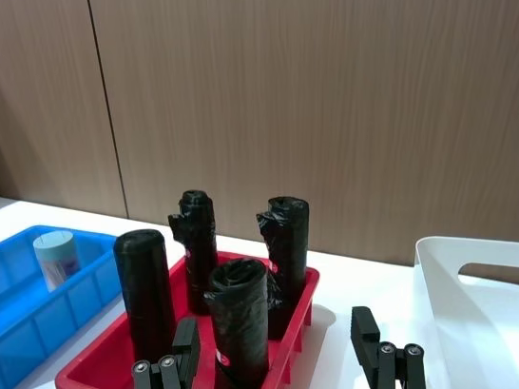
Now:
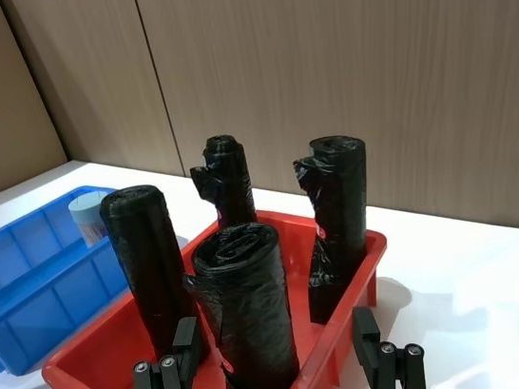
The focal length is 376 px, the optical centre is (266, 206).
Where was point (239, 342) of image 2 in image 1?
[237, 341]
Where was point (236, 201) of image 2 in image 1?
[203, 243]
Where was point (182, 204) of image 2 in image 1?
hidden
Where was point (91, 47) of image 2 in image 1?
[44, 93]
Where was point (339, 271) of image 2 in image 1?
[286, 297]
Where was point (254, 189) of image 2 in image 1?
hidden
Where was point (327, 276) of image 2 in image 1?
[277, 301]
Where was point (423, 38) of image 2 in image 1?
[341, 126]
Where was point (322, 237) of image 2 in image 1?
[275, 271]
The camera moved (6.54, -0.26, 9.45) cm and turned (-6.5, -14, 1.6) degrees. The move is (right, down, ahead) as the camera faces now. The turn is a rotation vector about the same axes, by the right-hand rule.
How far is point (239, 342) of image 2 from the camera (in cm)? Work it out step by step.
Same point in image 1: (237, 341)
Lens distortion: small
Corrected for the turn = (237, 341) rotated by (6.5, 14, -1.6) degrees = (332, 295)
Disparity in x = 332 - 239 = 93 px
Pixels from centre = 332 - 266 = 66 px
Depth = (focal length · move right - pixels from centre · move ahead) / disparity = (376 · 6.54 - 66 · 9.45) / 93 = (2459.04 - 623.7) / 93 = 1835.34 / 93 = 19.7 cm
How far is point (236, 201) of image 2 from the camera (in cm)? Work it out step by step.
Same point in image 1: (203, 243)
Lens distortion: small
Corrected for the turn = (203, 243) rotated by (6.5, 14, -1.6) degrees = (296, 200)
Disparity in x = 296 - 236 = 60 px
Pixels from centre = 296 - 266 = 30 px
Depth = (focal length · move right - pixels from centre · move ahead) / disparity = (376 · 6.54 - 30 · 9.45) / 60 = (2459.04 - 283.5) / 60 = 2175.54 / 60 = 36.3 cm
